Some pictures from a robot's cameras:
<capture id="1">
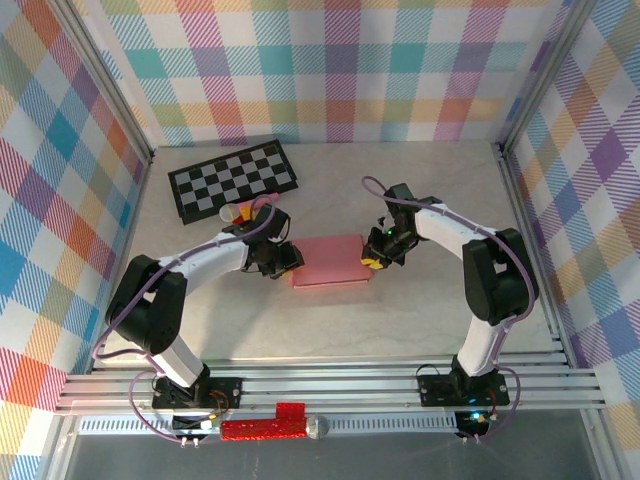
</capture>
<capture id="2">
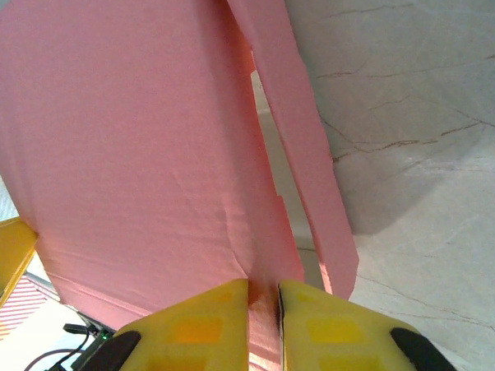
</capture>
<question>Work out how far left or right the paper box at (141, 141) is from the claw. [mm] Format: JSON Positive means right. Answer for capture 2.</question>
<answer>{"right_mm": -41}</answer>
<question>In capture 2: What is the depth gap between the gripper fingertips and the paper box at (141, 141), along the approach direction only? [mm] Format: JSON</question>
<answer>{"result_mm": 33}</answer>
